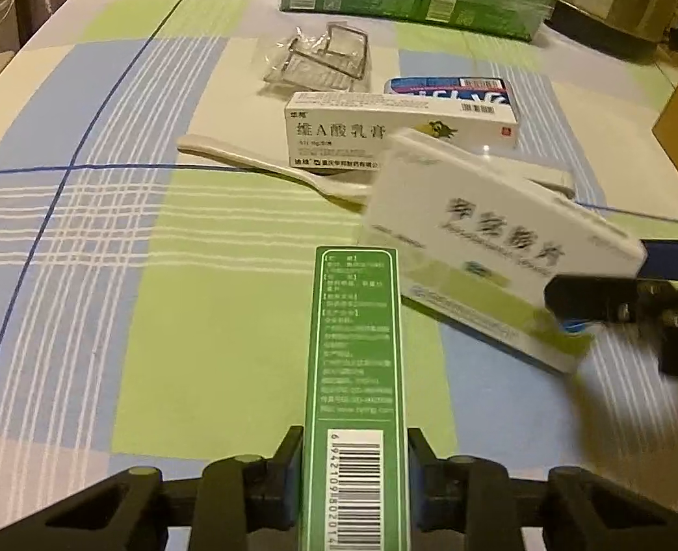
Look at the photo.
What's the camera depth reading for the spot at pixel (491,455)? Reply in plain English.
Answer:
The range from the camera to the spot at pixel (491,455) is 190 mm.
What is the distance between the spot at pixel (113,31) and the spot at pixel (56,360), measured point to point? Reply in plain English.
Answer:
The distance of the spot at pixel (113,31) from the spot at pixel (56,360) is about 328 mm.
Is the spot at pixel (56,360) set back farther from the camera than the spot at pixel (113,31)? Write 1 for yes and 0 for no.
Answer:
0
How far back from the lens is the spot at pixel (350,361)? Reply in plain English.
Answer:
The camera depth at the spot at pixel (350,361) is 135 mm.
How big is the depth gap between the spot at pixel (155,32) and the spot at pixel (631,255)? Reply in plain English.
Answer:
The spot at pixel (155,32) is more remote from the camera than the spot at pixel (631,255) by 194 mm.
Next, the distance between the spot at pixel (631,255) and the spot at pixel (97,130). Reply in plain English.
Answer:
The vector from the spot at pixel (631,255) to the spot at pixel (97,130) has a length of 317 mm.
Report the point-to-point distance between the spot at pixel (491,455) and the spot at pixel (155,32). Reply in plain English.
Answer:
The direct distance between the spot at pixel (491,455) and the spot at pixel (155,32) works out to 414 mm.
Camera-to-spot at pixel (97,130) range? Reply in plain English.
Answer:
The spot at pixel (97,130) has a depth from the camera of 288 mm.
